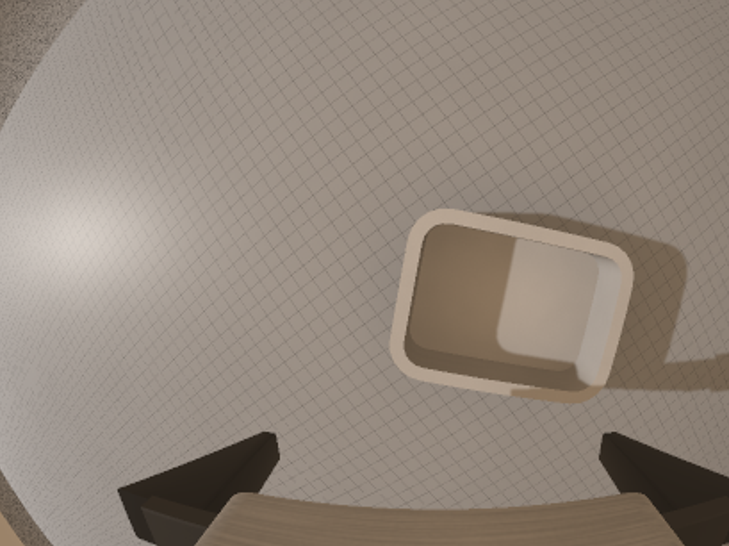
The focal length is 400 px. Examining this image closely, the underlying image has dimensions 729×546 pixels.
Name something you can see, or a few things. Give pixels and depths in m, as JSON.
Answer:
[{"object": "tray", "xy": [508, 307], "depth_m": 0.182}]

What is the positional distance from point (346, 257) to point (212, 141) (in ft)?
0.34

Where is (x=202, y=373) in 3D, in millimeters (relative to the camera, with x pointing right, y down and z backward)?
(-102, 60, -226)

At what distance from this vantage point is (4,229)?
0.27m

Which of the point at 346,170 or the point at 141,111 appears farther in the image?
the point at 141,111

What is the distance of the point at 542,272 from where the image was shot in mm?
176

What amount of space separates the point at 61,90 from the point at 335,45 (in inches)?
9.52

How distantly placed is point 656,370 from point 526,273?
0.10 metres

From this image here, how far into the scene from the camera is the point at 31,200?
25.3 centimetres

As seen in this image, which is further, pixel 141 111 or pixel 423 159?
pixel 141 111

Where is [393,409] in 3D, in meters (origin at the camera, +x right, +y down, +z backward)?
(0.014, 0.073, -0.203)

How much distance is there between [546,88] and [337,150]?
0.11 meters

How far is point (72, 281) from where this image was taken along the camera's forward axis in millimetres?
246

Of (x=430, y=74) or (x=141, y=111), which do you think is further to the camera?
(x=141, y=111)

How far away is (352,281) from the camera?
7.85 inches

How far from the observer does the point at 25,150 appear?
251 millimetres

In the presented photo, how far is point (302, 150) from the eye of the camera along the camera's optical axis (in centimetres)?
19.8

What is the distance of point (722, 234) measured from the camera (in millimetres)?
153
